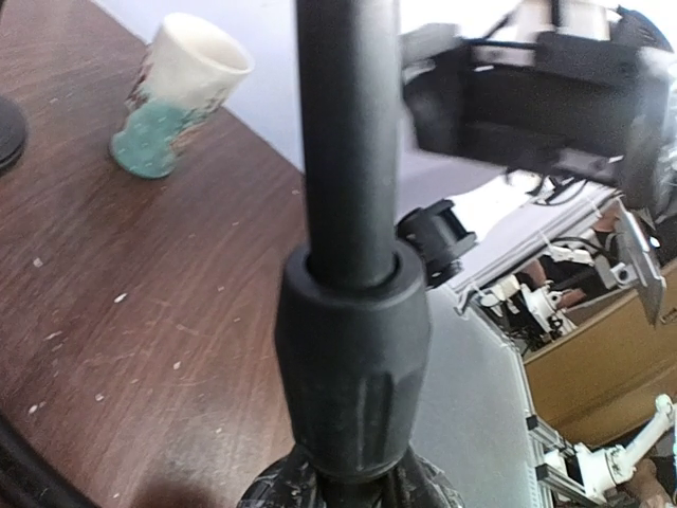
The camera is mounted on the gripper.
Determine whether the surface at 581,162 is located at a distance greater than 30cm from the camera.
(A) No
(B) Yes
(A) No
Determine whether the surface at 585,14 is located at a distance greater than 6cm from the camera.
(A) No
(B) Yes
(B) Yes
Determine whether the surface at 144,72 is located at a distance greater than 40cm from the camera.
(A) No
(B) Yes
(A) No
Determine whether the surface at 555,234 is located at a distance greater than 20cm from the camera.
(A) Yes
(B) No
(A) Yes
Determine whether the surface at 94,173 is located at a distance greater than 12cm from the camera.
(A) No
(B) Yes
(B) Yes
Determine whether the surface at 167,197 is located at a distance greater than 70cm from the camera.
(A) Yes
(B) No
(B) No
